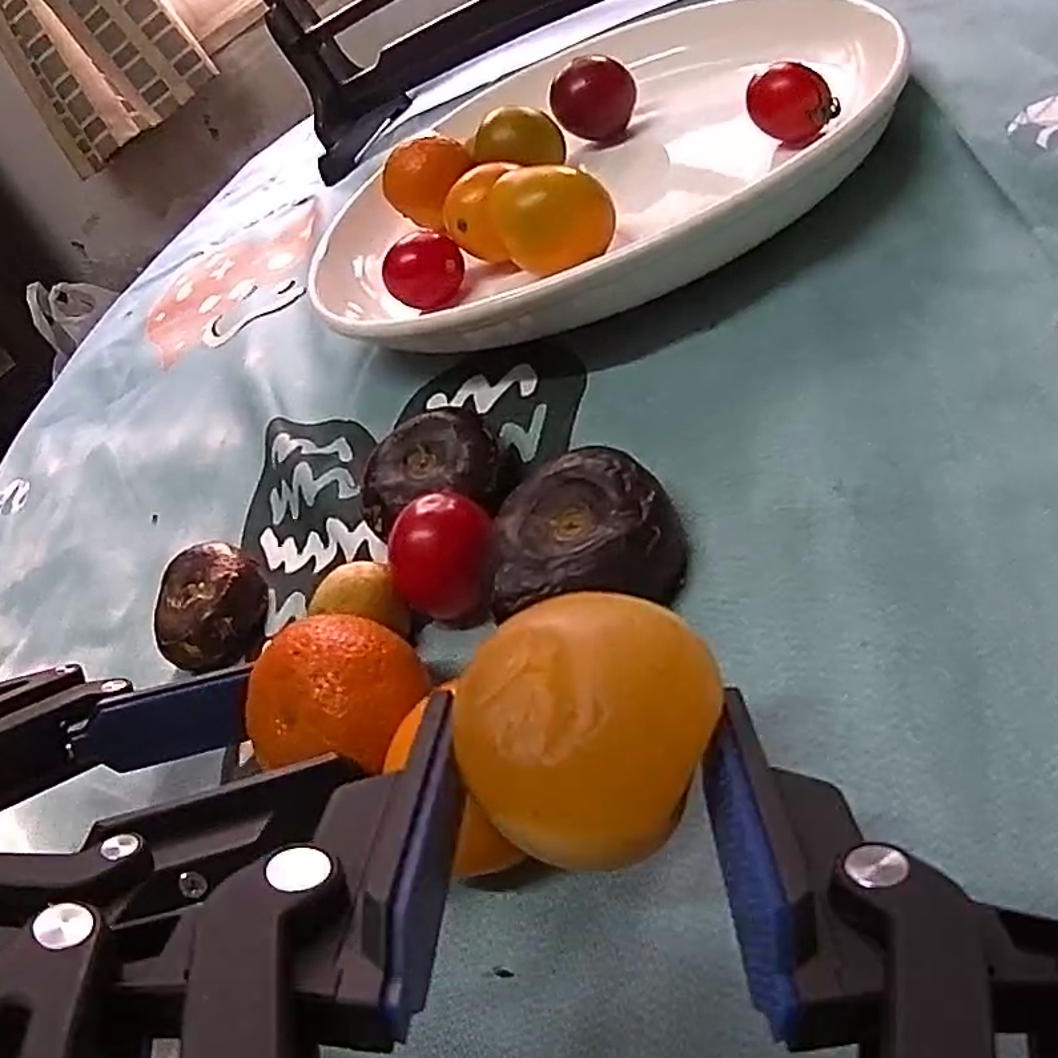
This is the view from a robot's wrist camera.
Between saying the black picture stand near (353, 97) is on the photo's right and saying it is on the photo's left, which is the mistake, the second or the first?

The first.

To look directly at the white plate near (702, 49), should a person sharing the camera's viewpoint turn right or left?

Right.

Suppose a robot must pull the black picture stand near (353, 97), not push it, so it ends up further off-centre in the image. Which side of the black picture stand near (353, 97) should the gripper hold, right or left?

Left.

